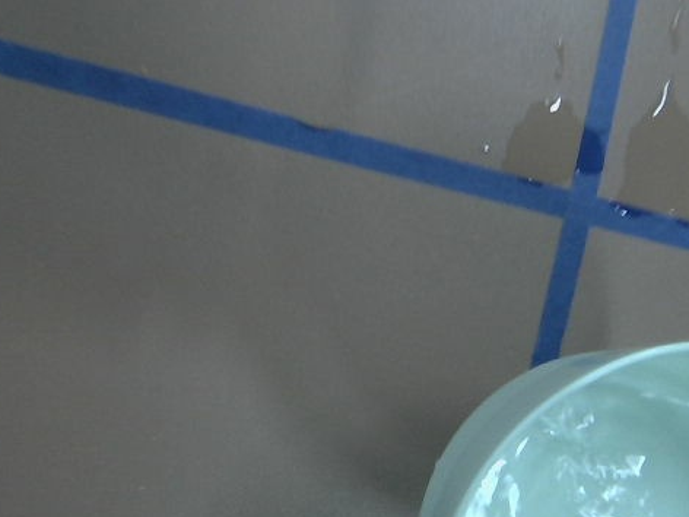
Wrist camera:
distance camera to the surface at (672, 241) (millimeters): 243
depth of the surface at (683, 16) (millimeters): 237
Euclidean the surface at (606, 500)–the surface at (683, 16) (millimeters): 170
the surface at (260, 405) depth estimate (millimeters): 228
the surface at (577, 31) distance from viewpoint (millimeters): 232
